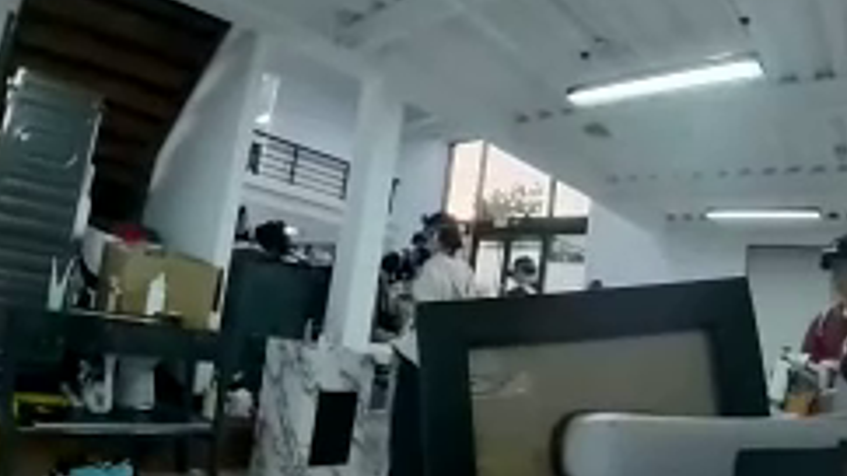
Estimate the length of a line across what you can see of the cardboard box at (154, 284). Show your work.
Actual size ≈ 59.1 cm
Opposite edges: (102, 274), (215, 296)
Size in pixels = √((215 − 102)² + (296 − 274)²) = 115 px
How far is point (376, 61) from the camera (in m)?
3.442
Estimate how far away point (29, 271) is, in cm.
238.3
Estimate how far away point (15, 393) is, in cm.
210.8
